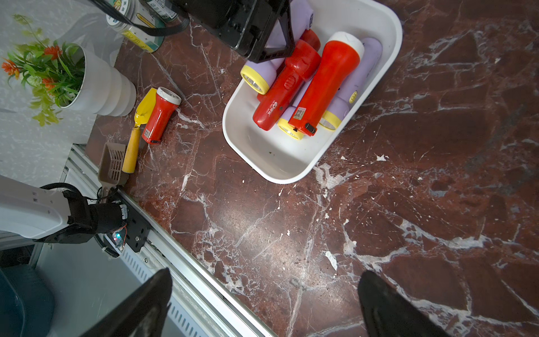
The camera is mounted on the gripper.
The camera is 31.6 cm above the table.
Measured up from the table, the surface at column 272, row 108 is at 5.9 cm.
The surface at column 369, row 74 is 1.5 cm above the table.
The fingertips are 22.4 cm off the table.
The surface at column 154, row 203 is 0.0 cm above the table.
